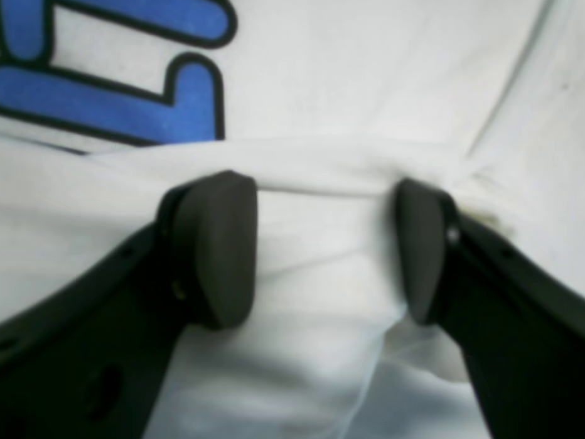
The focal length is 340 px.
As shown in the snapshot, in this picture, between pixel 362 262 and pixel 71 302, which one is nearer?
pixel 71 302

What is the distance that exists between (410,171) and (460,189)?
1.8cm

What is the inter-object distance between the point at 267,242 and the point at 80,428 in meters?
0.062

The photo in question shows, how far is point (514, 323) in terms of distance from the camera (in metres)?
0.064

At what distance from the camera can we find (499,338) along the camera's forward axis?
0.069 m

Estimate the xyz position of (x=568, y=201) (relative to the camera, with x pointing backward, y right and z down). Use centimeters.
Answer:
(-12.6, 10.8, -0.7)

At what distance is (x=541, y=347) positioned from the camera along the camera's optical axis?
0.058 meters

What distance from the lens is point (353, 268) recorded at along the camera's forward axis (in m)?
0.108

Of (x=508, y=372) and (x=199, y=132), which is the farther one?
(x=199, y=132)

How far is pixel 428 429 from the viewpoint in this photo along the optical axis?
0.132 meters

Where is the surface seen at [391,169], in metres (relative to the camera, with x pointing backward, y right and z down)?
(-0.110, 0.032, -0.016)

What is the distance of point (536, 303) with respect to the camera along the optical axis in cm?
5.9

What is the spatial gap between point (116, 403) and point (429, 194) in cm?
8.7

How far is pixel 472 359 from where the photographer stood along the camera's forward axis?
0.256 feet

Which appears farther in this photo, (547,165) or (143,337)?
(547,165)

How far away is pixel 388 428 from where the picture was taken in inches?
4.92

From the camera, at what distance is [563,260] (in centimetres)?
12.9

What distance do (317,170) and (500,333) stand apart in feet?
0.219

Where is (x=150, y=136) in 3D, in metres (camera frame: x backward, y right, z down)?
(-0.125, -0.049, -0.029)

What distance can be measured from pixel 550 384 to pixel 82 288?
0.090 m

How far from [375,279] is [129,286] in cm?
6.9
